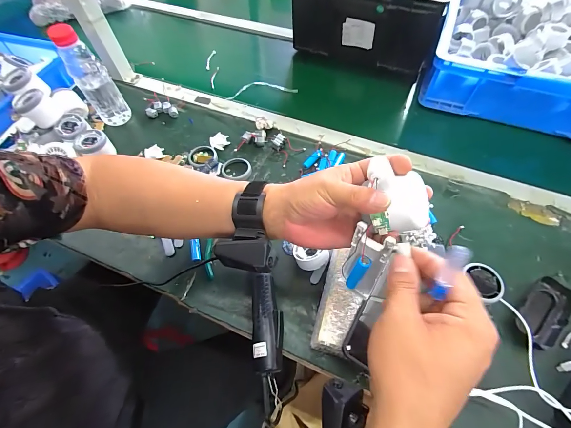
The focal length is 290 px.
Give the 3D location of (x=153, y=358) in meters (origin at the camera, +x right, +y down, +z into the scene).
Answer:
(-0.253, 0.278, 0.555)

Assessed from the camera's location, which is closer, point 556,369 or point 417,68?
point 556,369

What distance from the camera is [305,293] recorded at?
47.6cm

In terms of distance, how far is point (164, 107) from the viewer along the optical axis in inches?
26.22

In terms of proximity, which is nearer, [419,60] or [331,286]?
[331,286]

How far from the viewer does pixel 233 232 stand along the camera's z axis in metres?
0.329

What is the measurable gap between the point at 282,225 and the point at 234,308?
0.684 feet

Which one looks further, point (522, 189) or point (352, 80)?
point (352, 80)

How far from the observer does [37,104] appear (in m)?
0.534

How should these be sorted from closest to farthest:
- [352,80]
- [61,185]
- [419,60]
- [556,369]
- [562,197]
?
1. [61,185]
2. [556,369]
3. [562,197]
4. [419,60]
5. [352,80]

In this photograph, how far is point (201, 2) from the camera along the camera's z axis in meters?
1.184

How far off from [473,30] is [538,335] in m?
0.656

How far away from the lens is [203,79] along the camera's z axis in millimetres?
1065

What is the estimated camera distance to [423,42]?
2.134ft

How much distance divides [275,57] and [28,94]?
1.920 feet

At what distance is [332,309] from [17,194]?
0.364 metres

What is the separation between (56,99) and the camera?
58.7cm

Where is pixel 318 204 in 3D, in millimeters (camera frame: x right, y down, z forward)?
(33, -9, 281)

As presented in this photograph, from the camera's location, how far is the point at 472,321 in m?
0.197

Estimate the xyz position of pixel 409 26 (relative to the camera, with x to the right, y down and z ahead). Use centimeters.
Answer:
(27.3, -41.2, 63.5)

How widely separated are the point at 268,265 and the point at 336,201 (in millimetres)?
96

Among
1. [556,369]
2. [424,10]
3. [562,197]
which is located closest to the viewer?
[556,369]

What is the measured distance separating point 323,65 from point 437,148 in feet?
1.215
